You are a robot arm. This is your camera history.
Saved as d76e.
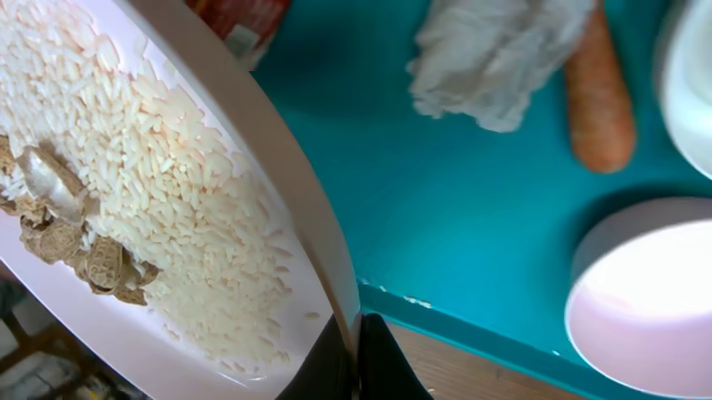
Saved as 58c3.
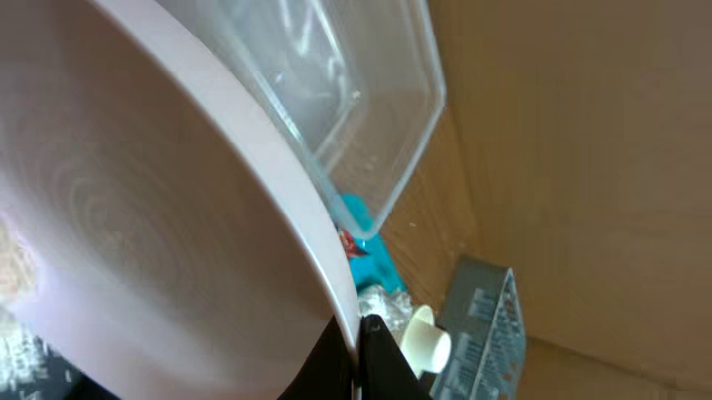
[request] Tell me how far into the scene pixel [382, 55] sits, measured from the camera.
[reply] 35.2 centimeters
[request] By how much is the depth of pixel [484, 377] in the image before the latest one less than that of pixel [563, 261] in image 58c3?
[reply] 51.1 centimeters
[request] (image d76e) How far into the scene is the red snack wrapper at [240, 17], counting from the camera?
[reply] 20.9 centimeters
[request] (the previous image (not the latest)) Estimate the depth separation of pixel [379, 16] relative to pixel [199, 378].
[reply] 6.1 centimeters
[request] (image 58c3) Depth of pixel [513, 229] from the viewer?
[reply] 81.6 centimeters
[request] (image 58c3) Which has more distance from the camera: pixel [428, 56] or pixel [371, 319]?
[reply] pixel [428, 56]
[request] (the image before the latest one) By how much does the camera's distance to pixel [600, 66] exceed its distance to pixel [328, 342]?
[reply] 9.0 centimeters
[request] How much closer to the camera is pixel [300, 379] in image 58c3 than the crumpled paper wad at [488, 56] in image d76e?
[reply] 10.4 centimeters
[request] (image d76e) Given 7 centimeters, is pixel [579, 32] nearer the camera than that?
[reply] nope
